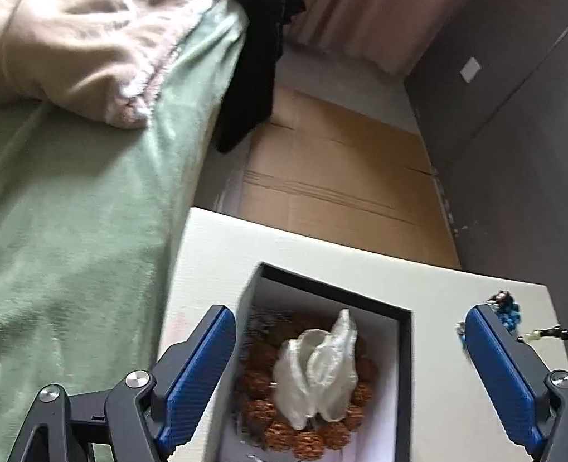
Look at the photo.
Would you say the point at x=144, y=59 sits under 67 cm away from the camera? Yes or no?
yes

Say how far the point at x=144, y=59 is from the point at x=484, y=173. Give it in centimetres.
~100.5 cm

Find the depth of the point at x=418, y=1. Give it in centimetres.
~113.3 cm

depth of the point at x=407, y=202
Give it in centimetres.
~105.9 cm

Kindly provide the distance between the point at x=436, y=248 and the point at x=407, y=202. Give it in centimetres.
~18.0 cm

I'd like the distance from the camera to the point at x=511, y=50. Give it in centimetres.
~85.5 cm

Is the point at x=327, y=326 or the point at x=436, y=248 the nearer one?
the point at x=327, y=326

